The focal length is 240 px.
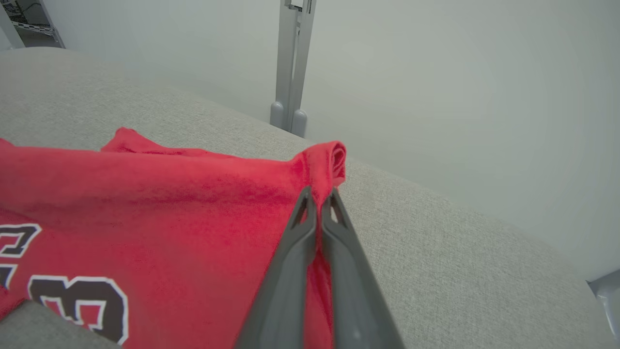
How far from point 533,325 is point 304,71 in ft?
1.931

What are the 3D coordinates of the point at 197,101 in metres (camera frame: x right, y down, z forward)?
(-0.178, -0.115, 0.376)

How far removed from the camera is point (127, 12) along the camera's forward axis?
68.6cm

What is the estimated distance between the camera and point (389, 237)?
25.5 cm

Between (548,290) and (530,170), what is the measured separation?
36.1 cm

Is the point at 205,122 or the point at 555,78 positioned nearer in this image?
the point at 205,122

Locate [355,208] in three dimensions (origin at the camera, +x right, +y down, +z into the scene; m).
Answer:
(0.052, 0.040, 0.274)

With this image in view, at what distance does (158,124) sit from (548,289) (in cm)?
50.7

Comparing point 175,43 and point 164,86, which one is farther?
point 175,43

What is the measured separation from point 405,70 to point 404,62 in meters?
0.015

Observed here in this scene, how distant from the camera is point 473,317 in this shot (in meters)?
0.211

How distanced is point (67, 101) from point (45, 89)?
5.8 centimetres

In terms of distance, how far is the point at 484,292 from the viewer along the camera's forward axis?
0.232 m

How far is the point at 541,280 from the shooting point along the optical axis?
0.259 m

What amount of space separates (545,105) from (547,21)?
14.7cm

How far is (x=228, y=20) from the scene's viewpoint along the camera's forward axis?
58.0 cm

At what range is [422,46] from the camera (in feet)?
1.504

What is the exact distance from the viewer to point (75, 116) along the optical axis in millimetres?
295

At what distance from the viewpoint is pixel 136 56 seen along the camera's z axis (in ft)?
2.548

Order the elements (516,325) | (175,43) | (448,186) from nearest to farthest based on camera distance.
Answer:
(516,325) → (448,186) → (175,43)

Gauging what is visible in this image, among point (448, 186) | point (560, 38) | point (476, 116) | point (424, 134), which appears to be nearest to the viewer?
point (560, 38)

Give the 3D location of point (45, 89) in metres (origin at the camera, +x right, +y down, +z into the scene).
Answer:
(-0.382, -0.121, 0.324)

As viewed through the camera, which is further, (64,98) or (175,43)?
(175,43)
